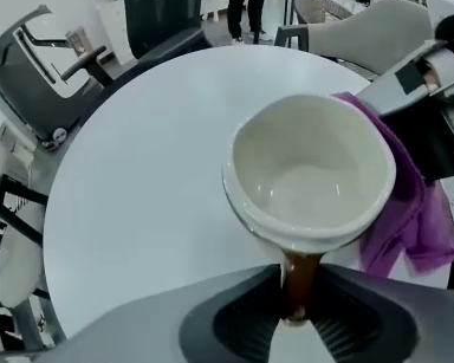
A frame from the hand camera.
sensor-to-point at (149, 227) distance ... 219mm
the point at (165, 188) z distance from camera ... 234mm
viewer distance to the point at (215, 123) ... 261mm
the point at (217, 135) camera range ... 251mm
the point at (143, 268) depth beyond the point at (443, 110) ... 130mm
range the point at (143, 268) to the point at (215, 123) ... 206mm
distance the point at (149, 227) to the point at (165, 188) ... 51mm
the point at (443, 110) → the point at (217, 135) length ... 262mm
